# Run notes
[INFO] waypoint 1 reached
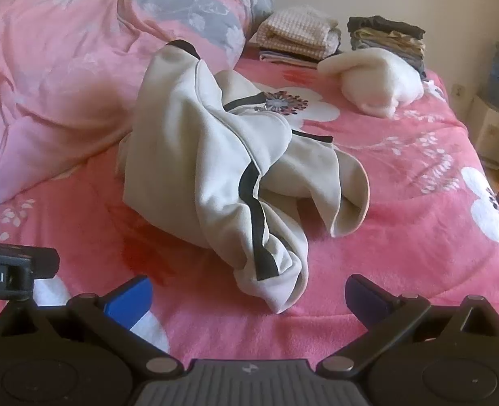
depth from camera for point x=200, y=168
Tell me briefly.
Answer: 25 centimetres.
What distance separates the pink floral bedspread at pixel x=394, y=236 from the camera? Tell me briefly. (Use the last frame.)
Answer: Somewhere near 33 centimetres.
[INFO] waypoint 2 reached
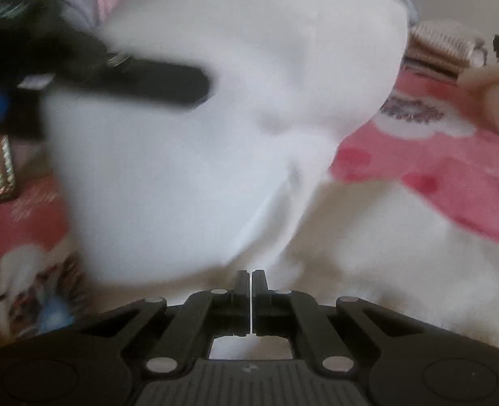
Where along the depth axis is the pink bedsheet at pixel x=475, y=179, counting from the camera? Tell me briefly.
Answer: 29 centimetres or so.
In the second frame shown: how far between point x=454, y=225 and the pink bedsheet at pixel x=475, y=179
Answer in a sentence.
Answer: My estimate is 17 centimetres.
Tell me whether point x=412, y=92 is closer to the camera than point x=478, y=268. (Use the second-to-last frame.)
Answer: No
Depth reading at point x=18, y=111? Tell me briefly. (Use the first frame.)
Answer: Approximately 36 centimetres.
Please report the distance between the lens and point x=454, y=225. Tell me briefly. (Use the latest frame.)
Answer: Looks like 18 centimetres.
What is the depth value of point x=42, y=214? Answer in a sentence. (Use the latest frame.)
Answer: I'd say 31 centimetres.
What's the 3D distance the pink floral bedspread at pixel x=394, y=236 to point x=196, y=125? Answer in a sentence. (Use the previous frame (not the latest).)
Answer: It's about 25 centimetres.
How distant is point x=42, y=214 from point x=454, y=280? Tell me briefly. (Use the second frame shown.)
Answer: ~41 centimetres
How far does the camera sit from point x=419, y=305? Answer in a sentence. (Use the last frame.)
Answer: It's roughly 15 centimetres from the lens.
